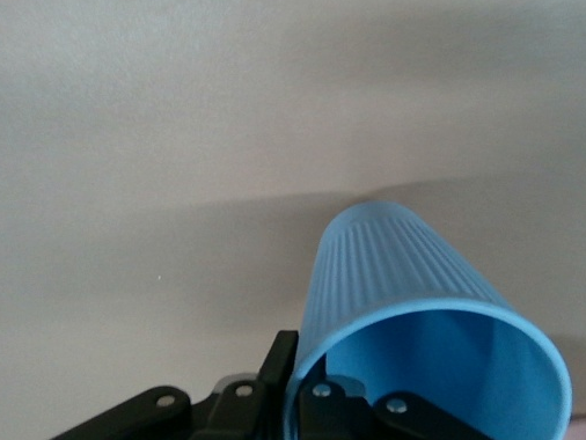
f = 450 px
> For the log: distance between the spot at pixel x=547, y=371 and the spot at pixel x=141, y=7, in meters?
0.223 m
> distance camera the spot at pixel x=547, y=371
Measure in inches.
5.0 in
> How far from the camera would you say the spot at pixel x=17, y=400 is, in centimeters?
30.9 cm
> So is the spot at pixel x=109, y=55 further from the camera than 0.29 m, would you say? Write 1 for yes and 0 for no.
0
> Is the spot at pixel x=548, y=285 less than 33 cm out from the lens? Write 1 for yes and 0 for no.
1
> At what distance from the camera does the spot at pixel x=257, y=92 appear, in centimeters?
22.4 cm
